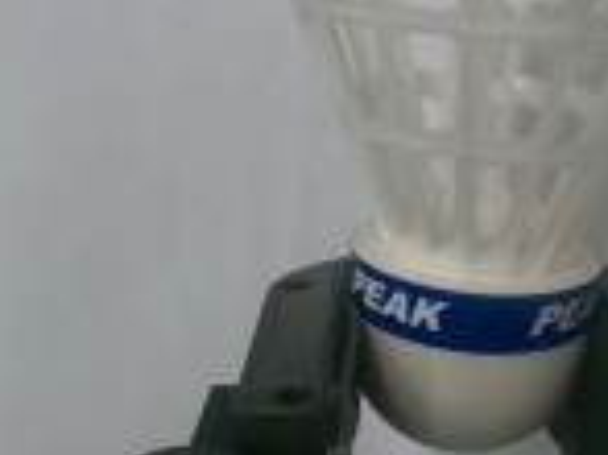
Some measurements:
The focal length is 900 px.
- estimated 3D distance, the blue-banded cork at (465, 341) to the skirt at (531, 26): 24 millimeters
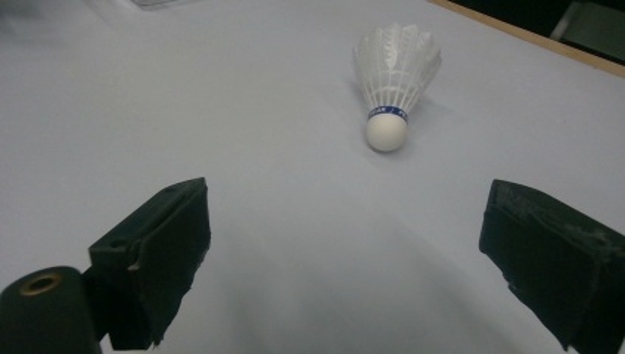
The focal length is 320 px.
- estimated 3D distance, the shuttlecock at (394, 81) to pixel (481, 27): 247 millimeters
